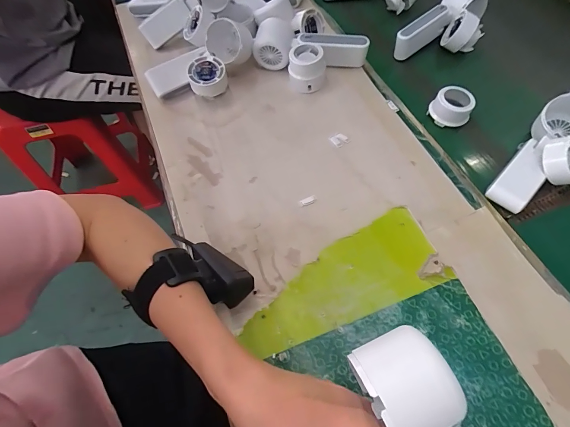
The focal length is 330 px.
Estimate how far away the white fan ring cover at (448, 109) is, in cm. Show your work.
Edges: (428, 105), (475, 105)
Real span ≈ 6.4 cm
Span in the image = 475 − 428 = 47 px
Depth = focal length × real span / span in the image = 330 × 6.4 / 47 = 44.9 cm
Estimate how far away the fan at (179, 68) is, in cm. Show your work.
Edges: (145, 73), (225, 73)
Real span ≈ 11.8 cm
Span in the image = 225 − 145 = 80 px
Depth = focal length × real span / span in the image = 330 × 11.8 / 80 = 48.7 cm
